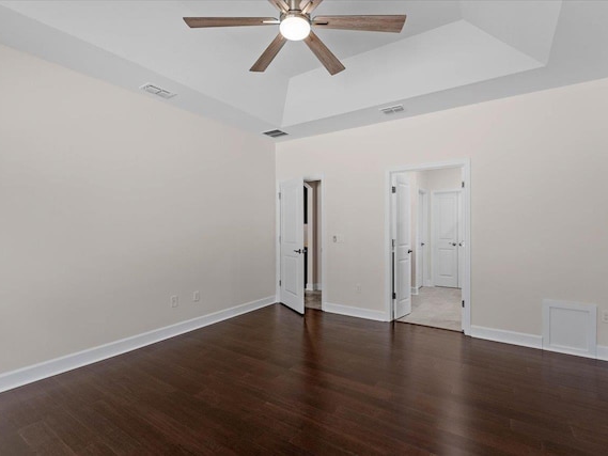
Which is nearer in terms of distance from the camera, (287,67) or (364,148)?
(287,67)

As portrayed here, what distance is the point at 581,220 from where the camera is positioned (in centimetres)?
323

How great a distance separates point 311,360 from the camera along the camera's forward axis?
322 cm

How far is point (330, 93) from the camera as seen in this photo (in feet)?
13.4

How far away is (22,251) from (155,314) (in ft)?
4.88

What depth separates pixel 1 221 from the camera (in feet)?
8.93

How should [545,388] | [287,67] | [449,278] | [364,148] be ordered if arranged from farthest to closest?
[449,278], [364,148], [287,67], [545,388]

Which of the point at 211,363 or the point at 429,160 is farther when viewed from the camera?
the point at 429,160

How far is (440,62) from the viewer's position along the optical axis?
328cm

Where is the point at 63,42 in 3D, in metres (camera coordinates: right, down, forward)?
(-2.01, -1.56, 2.65)

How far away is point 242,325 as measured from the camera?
4373 millimetres

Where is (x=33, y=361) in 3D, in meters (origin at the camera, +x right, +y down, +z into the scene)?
(-2.45, 1.21, 2.88)

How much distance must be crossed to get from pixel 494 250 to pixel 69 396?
4.51 m

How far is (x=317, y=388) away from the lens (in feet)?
8.72

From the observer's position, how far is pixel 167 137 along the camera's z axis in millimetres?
3972

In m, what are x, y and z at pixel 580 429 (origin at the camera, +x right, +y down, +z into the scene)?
(1.86, 1.36, 2.06)

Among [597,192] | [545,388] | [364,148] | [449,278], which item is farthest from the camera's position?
[449,278]

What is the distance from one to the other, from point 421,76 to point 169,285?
3.90 meters

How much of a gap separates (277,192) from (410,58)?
3.03 metres

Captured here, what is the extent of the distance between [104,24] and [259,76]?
5.59 feet

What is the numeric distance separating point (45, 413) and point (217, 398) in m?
1.25

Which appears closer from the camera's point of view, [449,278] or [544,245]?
[544,245]

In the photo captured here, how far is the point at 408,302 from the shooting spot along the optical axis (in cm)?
495
